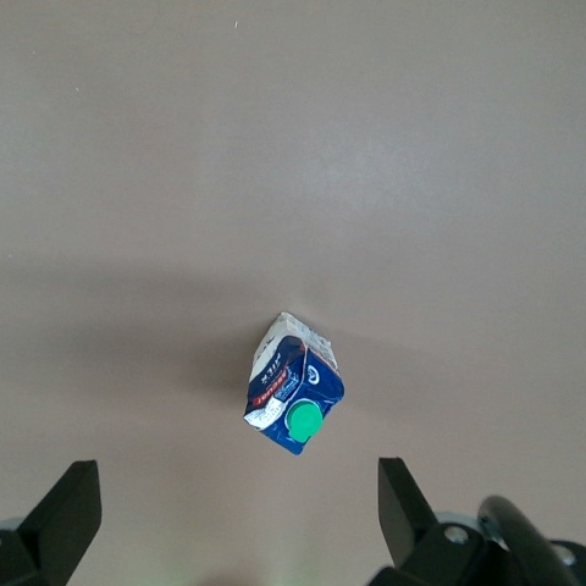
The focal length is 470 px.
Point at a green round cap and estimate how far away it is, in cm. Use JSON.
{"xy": [304, 418], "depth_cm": 42.0}
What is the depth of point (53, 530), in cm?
11.6
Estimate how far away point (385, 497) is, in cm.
15.0
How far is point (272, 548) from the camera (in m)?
0.666
